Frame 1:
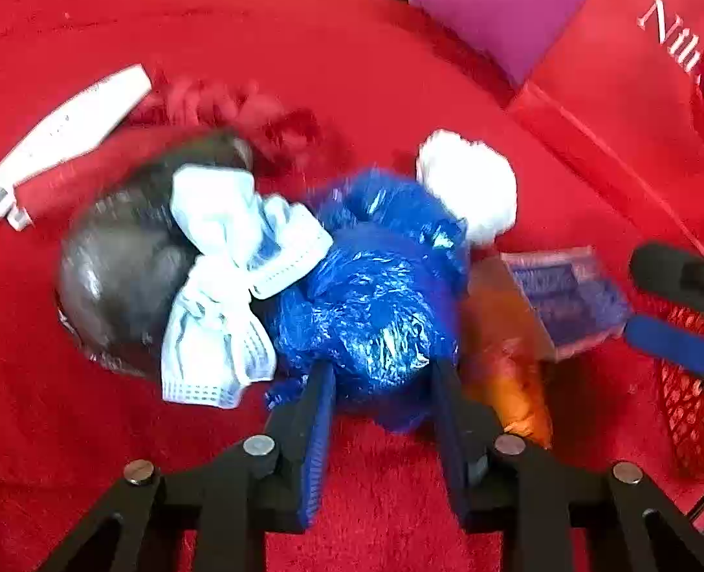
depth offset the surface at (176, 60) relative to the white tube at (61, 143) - 8.9 centimetres.
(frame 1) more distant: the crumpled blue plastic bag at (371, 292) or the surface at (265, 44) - The surface at (265, 44).
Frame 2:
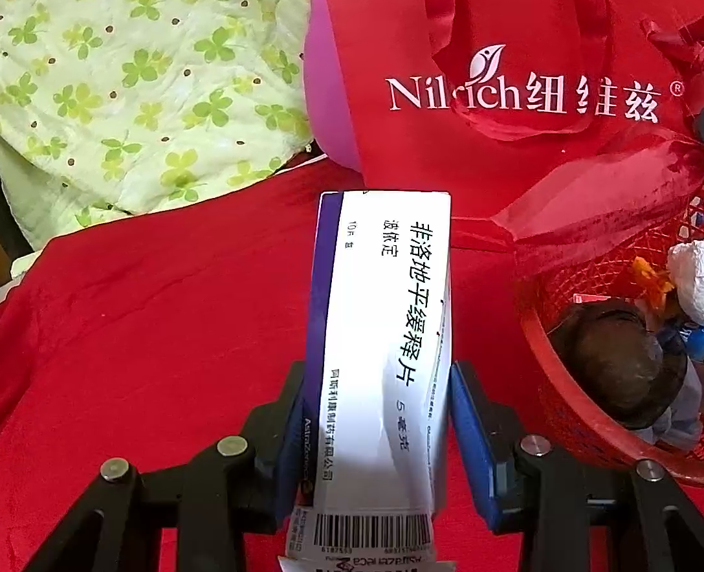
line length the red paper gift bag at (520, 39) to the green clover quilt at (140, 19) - 91.8 centimetres.
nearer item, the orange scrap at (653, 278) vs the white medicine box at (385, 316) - The white medicine box.
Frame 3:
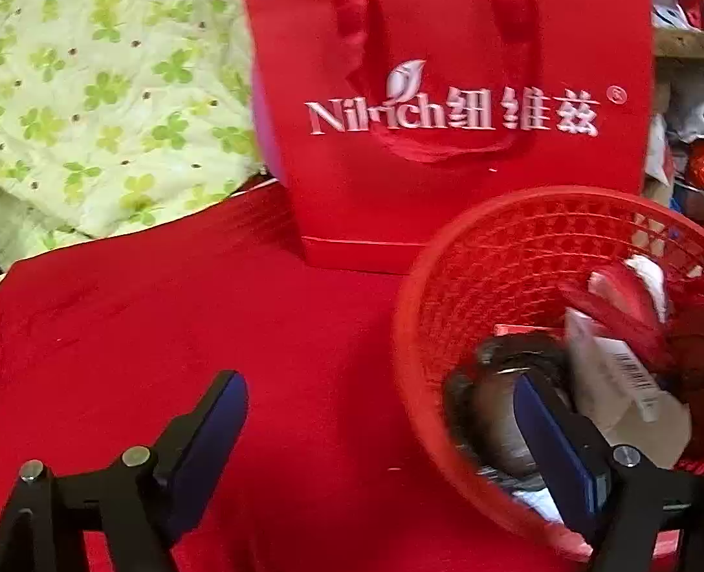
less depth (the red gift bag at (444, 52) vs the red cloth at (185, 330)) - The red gift bag.
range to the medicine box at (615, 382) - 15.5 centimetres.
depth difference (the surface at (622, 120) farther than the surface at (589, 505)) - 18.0 centimetres.
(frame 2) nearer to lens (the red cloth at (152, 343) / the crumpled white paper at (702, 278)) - The crumpled white paper.
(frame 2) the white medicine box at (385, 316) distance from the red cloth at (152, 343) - 45.3 centimetres.
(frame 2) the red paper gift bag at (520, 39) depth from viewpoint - 26.2 centimetres.
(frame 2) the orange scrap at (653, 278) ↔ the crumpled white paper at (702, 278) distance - 5.7 centimetres.
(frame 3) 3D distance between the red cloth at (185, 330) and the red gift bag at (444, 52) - 40.9 centimetres.
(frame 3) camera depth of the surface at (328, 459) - 29.5 centimetres.
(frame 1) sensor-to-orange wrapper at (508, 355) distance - 12.5 centimetres.
